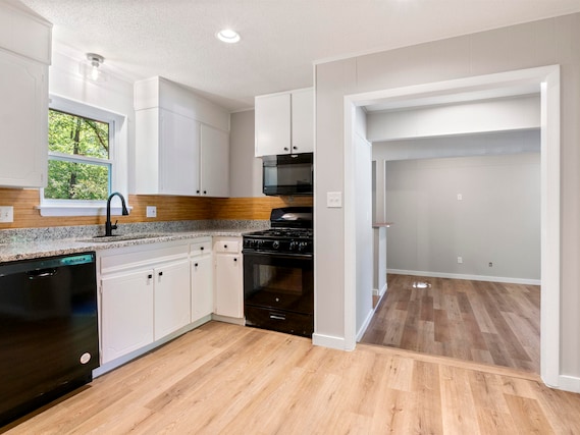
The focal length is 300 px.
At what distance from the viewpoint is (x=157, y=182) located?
3065 mm

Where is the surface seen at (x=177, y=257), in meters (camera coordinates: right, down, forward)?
(-1.01, 0.36, 2.81)

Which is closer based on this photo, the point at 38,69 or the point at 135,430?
the point at 135,430

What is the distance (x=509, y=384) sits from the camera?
2007mm

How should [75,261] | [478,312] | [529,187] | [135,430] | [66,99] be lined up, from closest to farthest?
[135,430] → [75,261] → [66,99] → [478,312] → [529,187]

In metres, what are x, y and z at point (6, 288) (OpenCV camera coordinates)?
(-1.52, 0.38, 1.70)

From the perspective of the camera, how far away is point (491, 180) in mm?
5082

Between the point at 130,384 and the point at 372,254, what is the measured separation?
9.12 feet

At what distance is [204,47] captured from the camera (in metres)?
2.43

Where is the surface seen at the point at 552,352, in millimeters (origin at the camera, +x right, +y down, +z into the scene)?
(1746, 899, 1946)

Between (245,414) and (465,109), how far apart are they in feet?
11.5

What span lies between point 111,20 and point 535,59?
2868 mm

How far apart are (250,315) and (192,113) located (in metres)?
2.27

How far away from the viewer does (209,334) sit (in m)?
2.94

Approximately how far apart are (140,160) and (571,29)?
11.9 ft

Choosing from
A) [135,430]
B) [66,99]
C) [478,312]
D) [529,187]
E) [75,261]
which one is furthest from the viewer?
[529,187]

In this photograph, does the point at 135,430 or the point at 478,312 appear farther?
the point at 478,312

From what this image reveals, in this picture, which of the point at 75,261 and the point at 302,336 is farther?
the point at 302,336

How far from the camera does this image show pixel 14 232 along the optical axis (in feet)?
7.49

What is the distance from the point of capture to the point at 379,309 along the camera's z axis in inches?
147

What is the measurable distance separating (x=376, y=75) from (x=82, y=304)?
271 cm

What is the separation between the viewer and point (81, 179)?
282 cm

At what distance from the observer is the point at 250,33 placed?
2.22 metres
